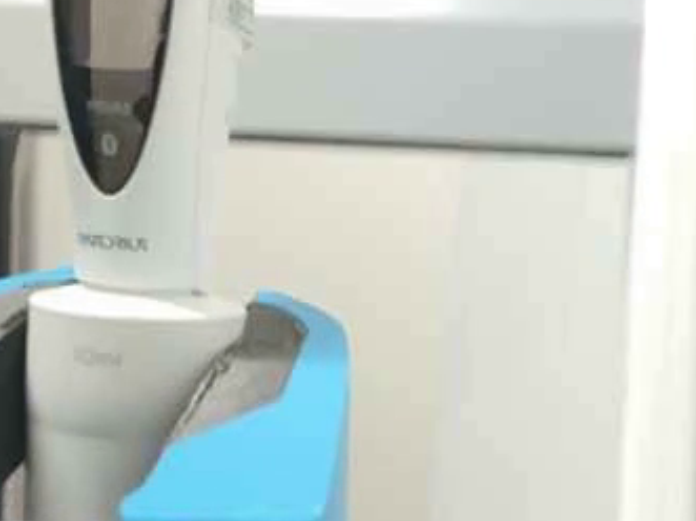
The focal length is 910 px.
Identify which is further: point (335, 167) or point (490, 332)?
point (335, 167)

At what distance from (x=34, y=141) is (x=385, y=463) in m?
0.58

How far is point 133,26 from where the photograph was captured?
11.1 cm

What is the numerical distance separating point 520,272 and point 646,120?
19.5 cm

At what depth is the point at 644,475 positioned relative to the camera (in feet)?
0.80

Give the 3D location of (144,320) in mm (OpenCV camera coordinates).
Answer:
(-24, 7, 113)

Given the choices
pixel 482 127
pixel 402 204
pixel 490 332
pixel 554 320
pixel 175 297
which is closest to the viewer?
pixel 175 297

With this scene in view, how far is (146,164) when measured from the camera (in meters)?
0.12

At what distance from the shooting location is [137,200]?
0.12m

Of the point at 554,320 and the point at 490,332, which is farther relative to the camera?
the point at 490,332

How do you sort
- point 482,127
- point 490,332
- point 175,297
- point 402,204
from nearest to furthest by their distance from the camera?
point 175,297 < point 482,127 < point 490,332 < point 402,204

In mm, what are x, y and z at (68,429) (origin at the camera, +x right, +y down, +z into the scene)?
(-34, 21, 118)

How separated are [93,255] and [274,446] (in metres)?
0.04

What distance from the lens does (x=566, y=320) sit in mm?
396

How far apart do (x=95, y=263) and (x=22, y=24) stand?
0.717 feet

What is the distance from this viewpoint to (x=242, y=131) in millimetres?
292

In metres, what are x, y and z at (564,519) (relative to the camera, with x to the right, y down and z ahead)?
(0.093, 0.112, 0.390)

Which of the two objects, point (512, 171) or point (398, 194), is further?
point (398, 194)

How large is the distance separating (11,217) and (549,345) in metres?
0.92

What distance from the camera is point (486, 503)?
0.47 meters

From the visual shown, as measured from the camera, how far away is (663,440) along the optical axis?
24.2cm

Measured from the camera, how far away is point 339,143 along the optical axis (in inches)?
11.23

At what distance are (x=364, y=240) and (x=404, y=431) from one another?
0.743ft
